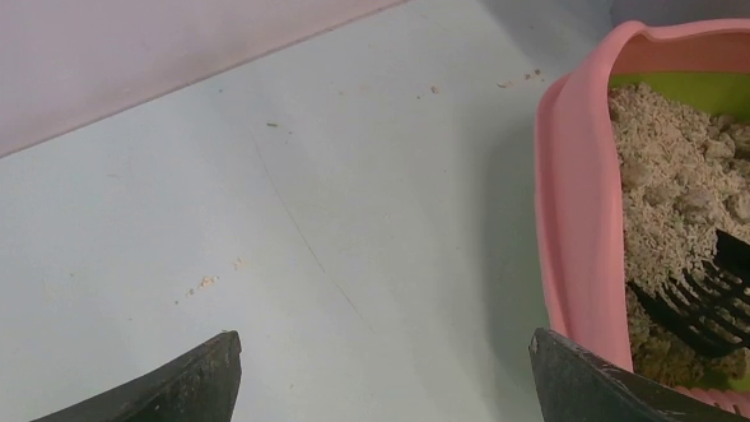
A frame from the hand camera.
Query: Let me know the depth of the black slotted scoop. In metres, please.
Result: 0.401m.
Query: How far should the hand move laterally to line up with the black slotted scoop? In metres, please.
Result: Right 0.279m.
